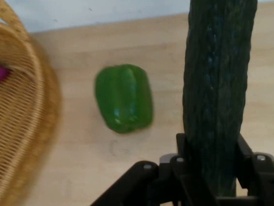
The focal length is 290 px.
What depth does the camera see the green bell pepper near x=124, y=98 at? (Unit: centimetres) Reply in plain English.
The distance between the lens and the green bell pepper near x=124, y=98 is 36.3 centimeters.
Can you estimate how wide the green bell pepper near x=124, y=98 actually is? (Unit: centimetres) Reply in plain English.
The real-world width of the green bell pepper near x=124, y=98 is close to 7.5 centimeters.
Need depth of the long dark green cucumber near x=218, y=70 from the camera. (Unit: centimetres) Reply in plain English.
By my estimate, the long dark green cucumber near x=218, y=70 is 14.0 centimeters from the camera.
